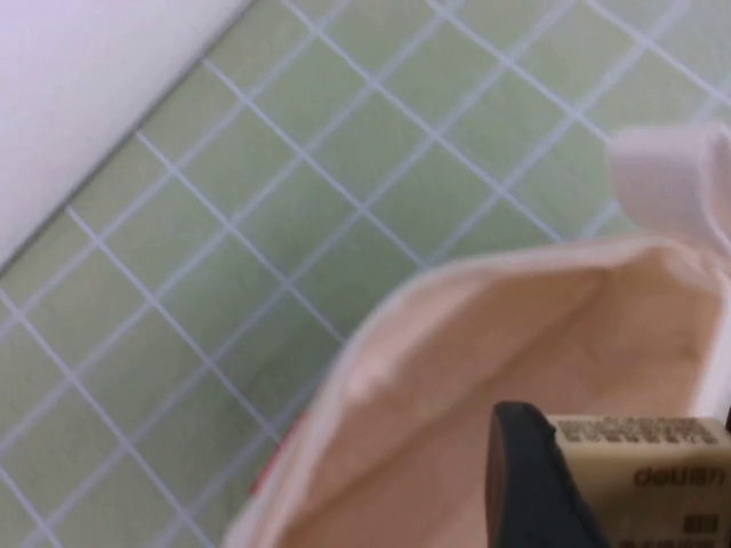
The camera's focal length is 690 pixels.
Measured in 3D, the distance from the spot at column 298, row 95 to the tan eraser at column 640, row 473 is 0.29 meters.
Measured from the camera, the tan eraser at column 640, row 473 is 0.10 meters away.
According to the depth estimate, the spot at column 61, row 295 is 0.34 meters from the camera.
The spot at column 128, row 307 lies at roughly 0.34 meters from the camera.
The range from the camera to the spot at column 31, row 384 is 0.33 meters.
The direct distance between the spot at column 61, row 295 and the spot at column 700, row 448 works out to 0.31 meters.
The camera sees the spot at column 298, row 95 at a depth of 0.36 meters.
